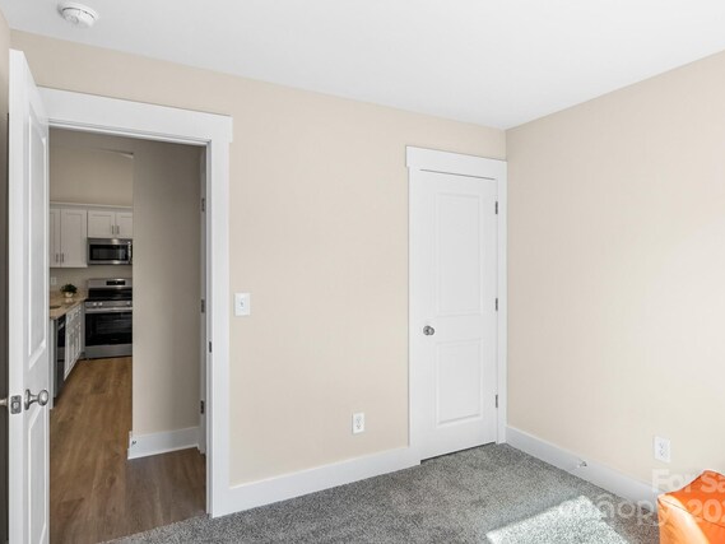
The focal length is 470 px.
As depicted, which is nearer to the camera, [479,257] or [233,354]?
[233,354]

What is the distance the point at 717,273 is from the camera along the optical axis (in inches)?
88.7

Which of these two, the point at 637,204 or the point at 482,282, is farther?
the point at 482,282

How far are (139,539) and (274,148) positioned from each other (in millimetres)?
2143

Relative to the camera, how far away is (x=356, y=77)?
8.53 ft

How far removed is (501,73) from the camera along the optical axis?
8.26 ft

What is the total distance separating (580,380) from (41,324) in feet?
9.60

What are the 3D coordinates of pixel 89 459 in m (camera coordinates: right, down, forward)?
(-1.92, 1.32, 3.38)

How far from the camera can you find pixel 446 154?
3273mm

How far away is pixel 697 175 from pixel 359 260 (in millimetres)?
1872

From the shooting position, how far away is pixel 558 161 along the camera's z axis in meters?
3.11

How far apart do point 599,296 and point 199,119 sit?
252 cm

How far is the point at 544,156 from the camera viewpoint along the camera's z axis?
322 cm

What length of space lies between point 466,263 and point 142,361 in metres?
2.46

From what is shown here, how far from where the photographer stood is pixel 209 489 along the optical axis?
2.57m

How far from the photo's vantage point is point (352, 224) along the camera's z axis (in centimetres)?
295

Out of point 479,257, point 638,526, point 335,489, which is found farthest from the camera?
point 479,257

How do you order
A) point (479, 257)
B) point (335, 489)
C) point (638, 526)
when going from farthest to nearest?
1. point (479, 257)
2. point (335, 489)
3. point (638, 526)

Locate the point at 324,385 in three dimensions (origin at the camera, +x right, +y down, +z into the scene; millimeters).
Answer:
(-230, 688, 2873)

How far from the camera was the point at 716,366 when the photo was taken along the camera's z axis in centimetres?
227

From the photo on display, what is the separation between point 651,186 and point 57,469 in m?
4.08

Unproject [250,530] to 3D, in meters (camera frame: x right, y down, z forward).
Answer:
(-0.57, 1.31, 2.42)

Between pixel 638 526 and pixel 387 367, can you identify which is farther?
pixel 387 367
